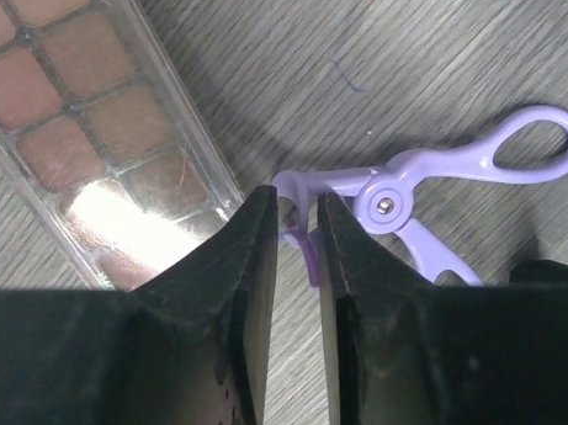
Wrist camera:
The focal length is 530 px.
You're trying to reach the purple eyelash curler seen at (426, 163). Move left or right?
right
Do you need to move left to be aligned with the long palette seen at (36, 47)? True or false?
true
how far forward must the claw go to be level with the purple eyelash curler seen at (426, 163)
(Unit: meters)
0.016 meters
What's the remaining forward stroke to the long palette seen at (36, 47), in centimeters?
2.4 centimeters
